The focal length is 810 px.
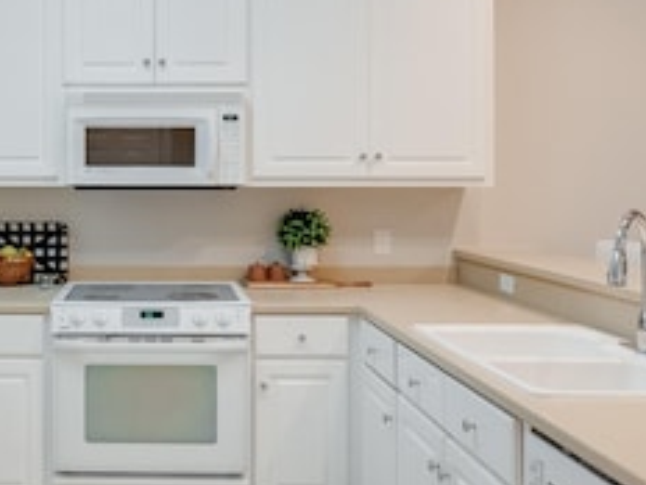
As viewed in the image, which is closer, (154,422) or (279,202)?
(154,422)

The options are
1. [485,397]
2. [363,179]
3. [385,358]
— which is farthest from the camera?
[363,179]

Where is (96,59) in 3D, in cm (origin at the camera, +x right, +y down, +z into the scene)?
(-94, -76, 318)

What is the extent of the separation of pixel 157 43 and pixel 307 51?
63 cm

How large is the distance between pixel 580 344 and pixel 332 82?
4.59ft

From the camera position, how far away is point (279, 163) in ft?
11.1

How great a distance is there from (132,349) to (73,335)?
23 cm

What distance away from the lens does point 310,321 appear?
126 inches

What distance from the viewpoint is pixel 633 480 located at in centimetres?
147

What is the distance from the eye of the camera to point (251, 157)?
3368 mm

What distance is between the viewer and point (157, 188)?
3.40 meters

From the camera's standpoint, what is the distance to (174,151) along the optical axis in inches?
128

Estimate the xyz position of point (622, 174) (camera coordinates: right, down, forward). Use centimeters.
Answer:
(132, -34, 415)

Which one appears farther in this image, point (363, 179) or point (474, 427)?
point (363, 179)

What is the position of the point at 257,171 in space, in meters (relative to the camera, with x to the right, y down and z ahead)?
(-0.29, -0.30, 3.39)

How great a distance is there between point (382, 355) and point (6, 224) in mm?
1757

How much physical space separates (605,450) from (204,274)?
7.71ft

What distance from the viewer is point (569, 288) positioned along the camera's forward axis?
3.01m

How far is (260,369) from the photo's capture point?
3.17m

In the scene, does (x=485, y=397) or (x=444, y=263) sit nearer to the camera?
(x=485, y=397)

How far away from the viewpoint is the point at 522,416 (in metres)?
1.87

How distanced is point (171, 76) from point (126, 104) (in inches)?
8.7

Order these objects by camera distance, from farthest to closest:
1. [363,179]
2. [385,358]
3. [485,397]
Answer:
1. [363,179]
2. [385,358]
3. [485,397]
